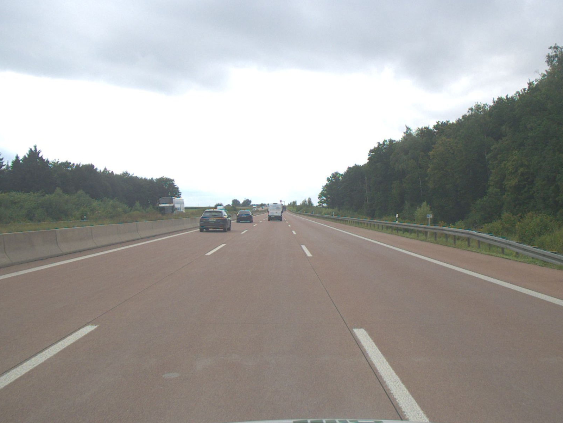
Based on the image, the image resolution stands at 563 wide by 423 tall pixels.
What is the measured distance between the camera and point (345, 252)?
20.9 m

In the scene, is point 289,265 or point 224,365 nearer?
point 224,365

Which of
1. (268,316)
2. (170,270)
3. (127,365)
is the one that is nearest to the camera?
(127,365)

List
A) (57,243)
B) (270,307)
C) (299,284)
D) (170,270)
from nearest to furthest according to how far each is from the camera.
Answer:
1. (270,307)
2. (299,284)
3. (170,270)
4. (57,243)

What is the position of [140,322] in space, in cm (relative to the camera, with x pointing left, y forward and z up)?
(193, 787, -143)

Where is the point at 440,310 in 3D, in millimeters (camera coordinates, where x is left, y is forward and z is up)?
(-2511, 8855, -1481)

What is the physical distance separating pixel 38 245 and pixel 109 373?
13180 millimetres

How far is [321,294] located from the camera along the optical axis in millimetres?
10456

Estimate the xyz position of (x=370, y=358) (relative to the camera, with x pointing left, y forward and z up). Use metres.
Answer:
(-0.94, 5.97, -1.48)

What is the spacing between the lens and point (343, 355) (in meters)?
6.09

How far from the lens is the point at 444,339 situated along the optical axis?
22.5ft

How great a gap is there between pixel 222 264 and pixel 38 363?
10.4 metres

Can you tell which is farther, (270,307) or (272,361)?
(270,307)

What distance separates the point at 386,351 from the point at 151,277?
782 cm

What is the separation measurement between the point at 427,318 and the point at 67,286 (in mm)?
7146

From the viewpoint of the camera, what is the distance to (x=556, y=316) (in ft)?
27.8

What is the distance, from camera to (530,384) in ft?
16.8

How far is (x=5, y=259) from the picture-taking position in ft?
49.2

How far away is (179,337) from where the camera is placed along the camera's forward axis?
694 centimetres

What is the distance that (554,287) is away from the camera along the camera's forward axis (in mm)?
11547

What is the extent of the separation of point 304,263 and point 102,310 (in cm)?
849

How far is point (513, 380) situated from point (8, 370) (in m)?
4.70

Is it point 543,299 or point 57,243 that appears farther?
point 57,243
